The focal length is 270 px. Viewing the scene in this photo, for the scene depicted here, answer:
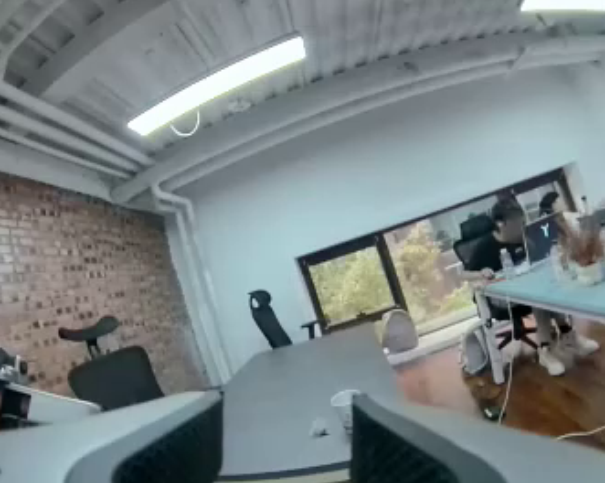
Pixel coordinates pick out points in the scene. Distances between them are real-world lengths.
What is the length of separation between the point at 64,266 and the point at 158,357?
45.83 inches

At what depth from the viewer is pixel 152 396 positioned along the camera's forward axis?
1.259 metres

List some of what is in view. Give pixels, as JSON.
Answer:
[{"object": "cup", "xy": [344, 405]}]

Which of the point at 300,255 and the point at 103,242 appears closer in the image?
the point at 103,242

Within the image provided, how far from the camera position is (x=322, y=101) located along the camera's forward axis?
221.5cm

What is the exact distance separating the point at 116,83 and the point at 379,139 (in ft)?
8.273

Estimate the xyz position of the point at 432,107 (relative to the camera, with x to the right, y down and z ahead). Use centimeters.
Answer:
(146.8, -152.2, 282.5)

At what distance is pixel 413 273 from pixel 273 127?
2.053 meters

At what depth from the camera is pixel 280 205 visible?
9.577 feet

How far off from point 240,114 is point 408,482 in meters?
3.124

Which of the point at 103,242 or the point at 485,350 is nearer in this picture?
the point at 485,350

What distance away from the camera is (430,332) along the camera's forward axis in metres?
2.811

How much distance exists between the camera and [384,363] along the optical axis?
3.223 feet

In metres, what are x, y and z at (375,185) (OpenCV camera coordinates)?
(0.767, -0.587, 2.835)

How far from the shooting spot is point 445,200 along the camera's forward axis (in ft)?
9.052

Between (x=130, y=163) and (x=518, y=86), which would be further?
(x=518, y=86)

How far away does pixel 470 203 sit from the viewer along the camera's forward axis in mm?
2827

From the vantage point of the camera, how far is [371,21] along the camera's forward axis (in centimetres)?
205.2
